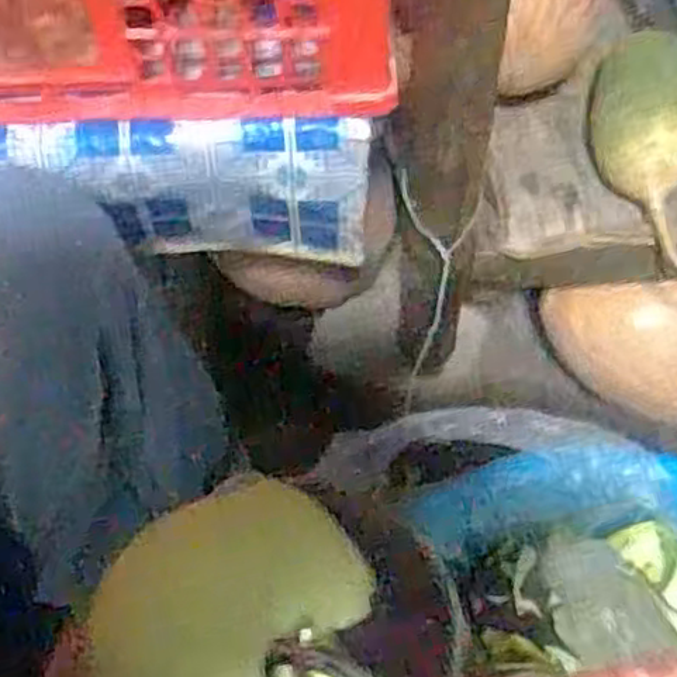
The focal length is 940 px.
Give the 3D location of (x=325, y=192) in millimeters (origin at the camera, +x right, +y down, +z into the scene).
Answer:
(-7, -80, 519)

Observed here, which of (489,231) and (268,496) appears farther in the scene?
(489,231)

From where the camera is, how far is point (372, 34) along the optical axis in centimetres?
45.8

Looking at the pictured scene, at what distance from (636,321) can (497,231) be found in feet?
0.680

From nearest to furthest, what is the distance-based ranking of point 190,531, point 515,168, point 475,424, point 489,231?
1. point 190,531
2. point 475,424
3. point 489,231
4. point 515,168

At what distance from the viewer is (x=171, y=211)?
0.531 meters

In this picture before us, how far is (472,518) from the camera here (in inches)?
21.77

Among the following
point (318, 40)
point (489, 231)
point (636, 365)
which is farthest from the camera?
point (636, 365)

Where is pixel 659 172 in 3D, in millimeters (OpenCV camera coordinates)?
(217, -112, 632)

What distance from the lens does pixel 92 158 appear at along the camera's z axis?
492 millimetres

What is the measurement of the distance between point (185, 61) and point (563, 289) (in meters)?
0.426

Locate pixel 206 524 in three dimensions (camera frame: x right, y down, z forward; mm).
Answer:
(-40, 57, 288)

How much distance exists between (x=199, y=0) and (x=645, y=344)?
497 millimetres

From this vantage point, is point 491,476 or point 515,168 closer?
point 491,476

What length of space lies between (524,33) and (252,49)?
21.5 centimetres

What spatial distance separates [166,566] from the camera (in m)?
0.284

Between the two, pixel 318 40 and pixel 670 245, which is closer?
pixel 318 40

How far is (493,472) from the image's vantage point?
0.556 metres

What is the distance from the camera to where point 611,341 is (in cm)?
79.2

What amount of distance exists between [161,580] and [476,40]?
1.062ft

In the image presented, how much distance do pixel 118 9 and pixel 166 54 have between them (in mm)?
34

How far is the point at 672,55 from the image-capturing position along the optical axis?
64.8 cm

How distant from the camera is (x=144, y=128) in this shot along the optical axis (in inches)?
19.39
